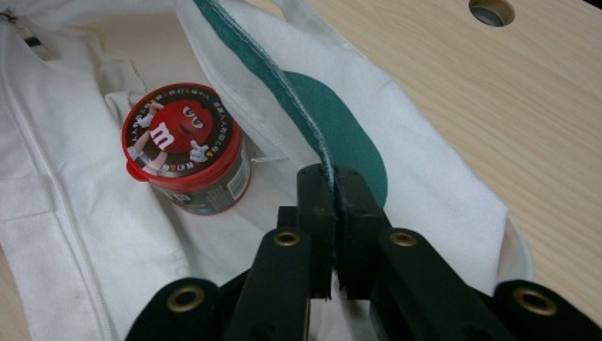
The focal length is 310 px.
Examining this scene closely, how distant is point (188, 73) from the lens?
0.278 meters

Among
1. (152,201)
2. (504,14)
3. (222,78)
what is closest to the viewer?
(222,78)

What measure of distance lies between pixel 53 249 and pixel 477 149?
12.78 inches

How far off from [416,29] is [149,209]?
0.301 metres

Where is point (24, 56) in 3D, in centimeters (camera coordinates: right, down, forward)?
(-23.5, -9.7, 26.2)

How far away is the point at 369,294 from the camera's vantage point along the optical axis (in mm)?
78

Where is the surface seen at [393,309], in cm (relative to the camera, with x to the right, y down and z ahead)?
(2.0, 2.9, 6.5)

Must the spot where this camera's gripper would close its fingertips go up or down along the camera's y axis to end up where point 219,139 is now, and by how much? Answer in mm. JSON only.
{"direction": "up", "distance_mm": 23}

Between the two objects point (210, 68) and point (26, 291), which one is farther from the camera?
point (26, 291)

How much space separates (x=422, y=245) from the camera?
0.069 metres

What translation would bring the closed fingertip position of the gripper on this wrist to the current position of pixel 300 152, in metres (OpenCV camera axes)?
(-0.009, -0.013, 0.006)

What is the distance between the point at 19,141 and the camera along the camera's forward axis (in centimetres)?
22.4

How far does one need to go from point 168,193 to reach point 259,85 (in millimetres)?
107

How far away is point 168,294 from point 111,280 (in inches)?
6.70

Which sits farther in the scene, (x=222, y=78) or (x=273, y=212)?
(x=273, y=212)

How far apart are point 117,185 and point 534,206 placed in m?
0.318

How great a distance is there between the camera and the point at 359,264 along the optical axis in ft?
0.254

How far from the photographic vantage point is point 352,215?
0.076m

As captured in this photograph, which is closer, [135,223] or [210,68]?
[210,68]

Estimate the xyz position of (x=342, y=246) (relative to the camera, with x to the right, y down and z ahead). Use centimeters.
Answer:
(1.1, 1.9, 7.7)

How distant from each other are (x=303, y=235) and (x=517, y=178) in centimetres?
25.6

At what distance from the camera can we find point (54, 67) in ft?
0.850

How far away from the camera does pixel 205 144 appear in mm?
170

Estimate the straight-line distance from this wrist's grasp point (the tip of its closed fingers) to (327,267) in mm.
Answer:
39

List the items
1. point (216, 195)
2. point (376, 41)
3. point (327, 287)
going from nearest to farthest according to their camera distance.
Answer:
point (327, 287) → point (216, 195) → point (376, 41)

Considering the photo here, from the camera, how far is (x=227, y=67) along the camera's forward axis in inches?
4.39

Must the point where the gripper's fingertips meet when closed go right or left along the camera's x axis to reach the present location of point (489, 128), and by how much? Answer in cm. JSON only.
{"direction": "right", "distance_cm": 15.9}
